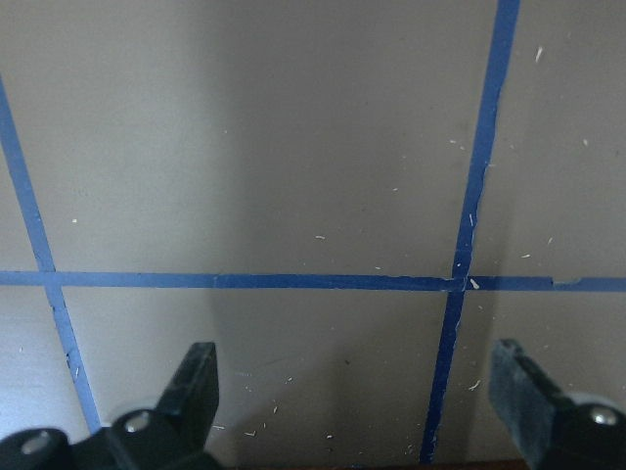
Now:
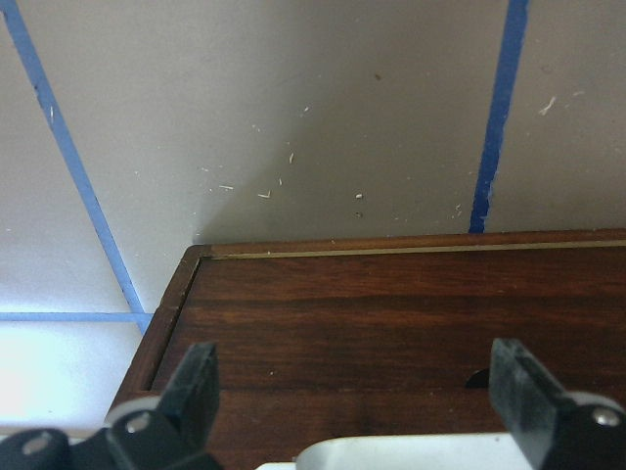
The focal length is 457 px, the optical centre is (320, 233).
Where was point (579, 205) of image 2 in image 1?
[505, 447]
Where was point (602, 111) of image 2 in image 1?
hidden
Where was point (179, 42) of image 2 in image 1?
[193, 334]
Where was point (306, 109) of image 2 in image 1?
[290, 379]
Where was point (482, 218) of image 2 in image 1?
[429, 455]
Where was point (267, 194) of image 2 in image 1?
[252, 433]
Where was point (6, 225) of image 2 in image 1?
hidden
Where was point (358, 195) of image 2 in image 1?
[329, 436]
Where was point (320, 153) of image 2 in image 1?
[299, 407]
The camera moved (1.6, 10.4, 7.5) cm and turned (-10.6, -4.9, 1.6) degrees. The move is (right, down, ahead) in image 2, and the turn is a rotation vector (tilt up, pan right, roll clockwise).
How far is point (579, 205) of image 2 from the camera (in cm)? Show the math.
Match in image 1: (505, 447)
Lens distortion: small
Corrected for the turn = (505, 447) rotated by (10.6, 4.9, -1.6) degrees = (543, 352)
Shift in y = 352 − 205 = 147 px
Pixels from centre = 352 − 233 = 119 px
Depth = (focal length × move down − pixels from centre × move ahead) / shift = (457 × 10.4 − 119 × 7.5) / 147 = (4752.8 − 892.5) / 147 = 3860.3 / 147 = 26.3 cm
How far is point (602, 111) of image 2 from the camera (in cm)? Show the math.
Match in image 1: hidden, so can't triangulate
Depth by eye ≈ 22.8 cm
